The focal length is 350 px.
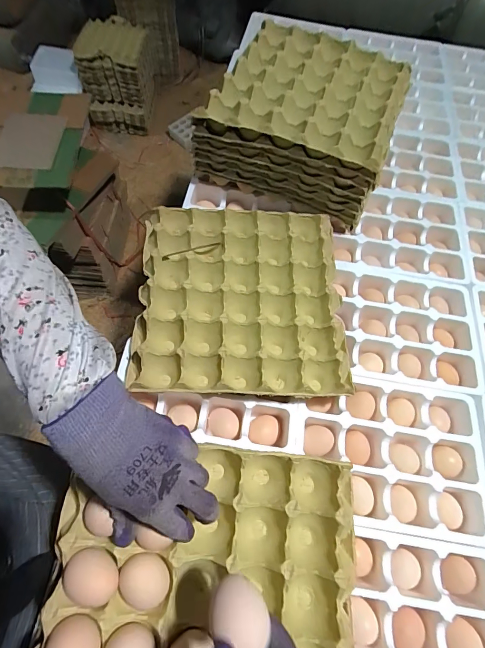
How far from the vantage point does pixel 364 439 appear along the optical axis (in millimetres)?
471

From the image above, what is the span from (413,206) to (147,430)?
0.623m

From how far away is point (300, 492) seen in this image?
1.210 ft

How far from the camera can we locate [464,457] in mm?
462

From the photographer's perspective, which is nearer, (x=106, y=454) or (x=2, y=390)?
(x=106, y=454)

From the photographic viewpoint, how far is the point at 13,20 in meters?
1.487

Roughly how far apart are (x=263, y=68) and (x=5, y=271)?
518 millimetres

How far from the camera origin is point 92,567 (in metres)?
0.289

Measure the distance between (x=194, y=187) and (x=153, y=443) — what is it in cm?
48.8

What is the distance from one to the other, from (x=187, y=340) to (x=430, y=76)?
2.817ft

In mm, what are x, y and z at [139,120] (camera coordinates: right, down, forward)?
(-488, -947, 1647)

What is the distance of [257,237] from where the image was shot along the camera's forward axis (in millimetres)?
526

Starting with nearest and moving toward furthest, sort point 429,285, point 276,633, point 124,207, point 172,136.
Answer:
point 276,633 → point 429,285 → point 124,207 → point 172,136

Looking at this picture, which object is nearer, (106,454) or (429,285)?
(106,454)

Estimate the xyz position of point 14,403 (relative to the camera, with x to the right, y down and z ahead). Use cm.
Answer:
(-87.0, 30.3, 128.2)

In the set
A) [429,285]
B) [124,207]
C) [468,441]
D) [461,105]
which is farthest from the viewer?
[124,207]

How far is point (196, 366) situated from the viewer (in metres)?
0.452

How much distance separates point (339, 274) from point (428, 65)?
65.0 centimetres

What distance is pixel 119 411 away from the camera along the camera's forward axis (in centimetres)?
26.5

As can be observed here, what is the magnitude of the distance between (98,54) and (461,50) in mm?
1261

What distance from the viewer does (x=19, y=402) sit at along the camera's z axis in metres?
1.282

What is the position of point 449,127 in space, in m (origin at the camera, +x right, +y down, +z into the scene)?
(0.431, -0.408, 0.760)

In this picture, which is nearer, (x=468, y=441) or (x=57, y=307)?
(x=57, y=307)
